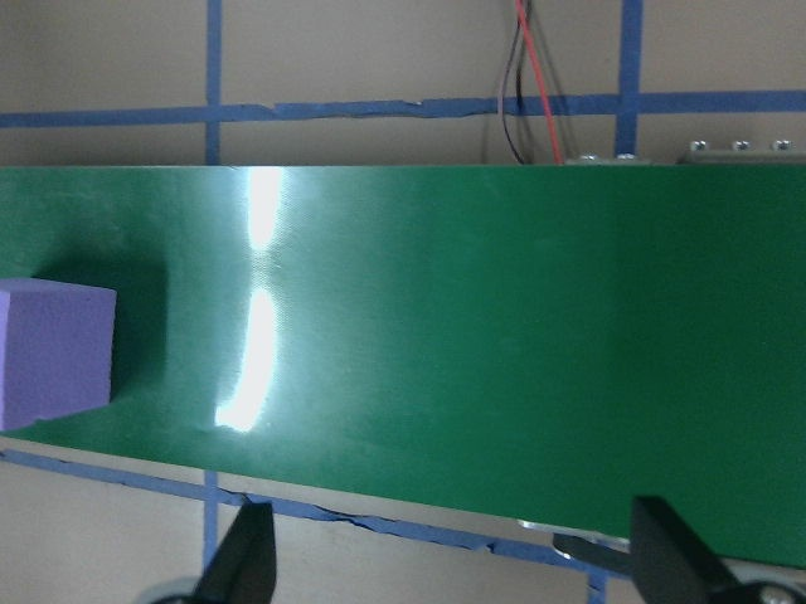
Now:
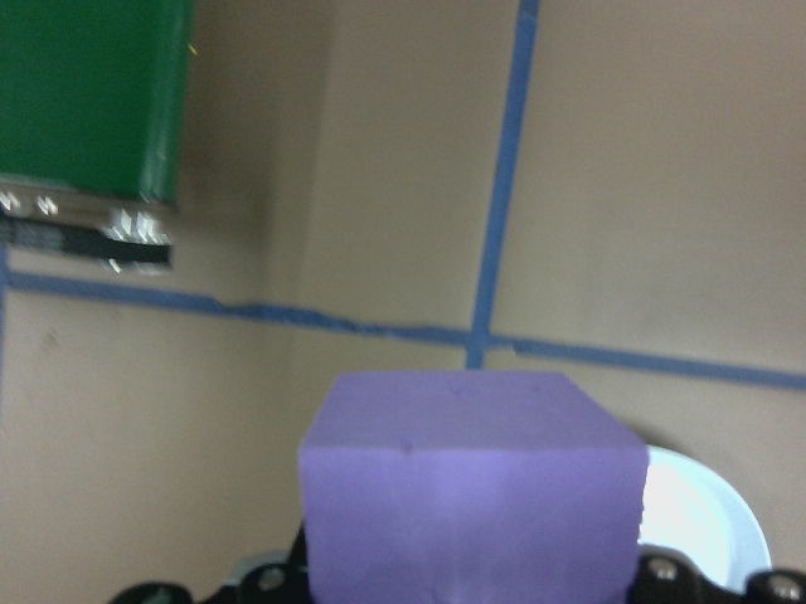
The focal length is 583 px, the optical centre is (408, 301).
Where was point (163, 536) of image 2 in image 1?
out of view
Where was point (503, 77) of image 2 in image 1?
out of view
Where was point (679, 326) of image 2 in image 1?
out of view
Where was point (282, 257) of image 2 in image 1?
out of view
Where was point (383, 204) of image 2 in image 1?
out of view
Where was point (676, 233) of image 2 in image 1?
out of view
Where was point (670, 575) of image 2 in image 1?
on the gripper
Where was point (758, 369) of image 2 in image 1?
out of view
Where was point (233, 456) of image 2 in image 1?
out of view
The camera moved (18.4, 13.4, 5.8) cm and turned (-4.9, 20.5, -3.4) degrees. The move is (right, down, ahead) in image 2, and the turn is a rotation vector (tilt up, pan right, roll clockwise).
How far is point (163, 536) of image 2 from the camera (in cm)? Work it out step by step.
Match in image 1: out of view, so can't triangulate
Depth by eye ≈ 30.4 cm
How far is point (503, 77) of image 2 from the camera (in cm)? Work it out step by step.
Match in image 1: out of view, so can't triangulate
Depth by eye ≈ 28.5 cm
